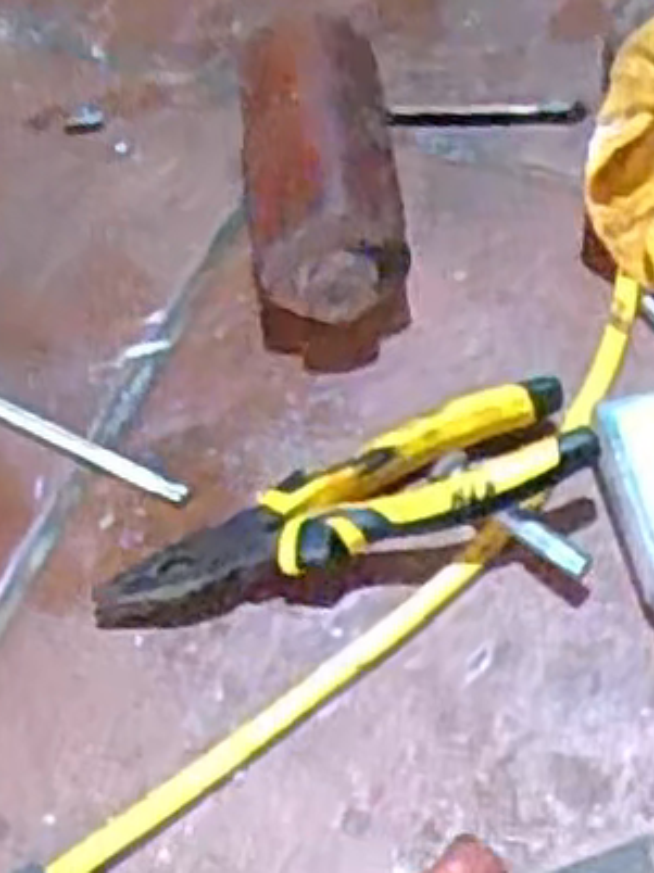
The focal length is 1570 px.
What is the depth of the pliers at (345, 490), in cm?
54.5
